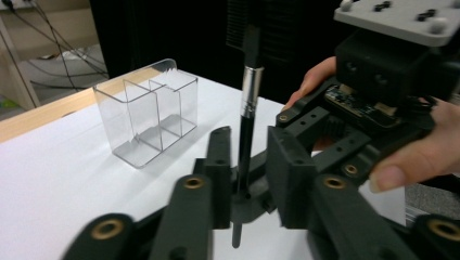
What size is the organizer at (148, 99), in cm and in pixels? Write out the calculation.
Actual size ≈ 13.0 cm
Edges: (105, 131), (197, 97)
Size in the image = √((197 - 105)² + (131 - 97)²) = 98 px
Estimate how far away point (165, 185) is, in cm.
28.7
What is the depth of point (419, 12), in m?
0.11
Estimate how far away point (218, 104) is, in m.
0.45
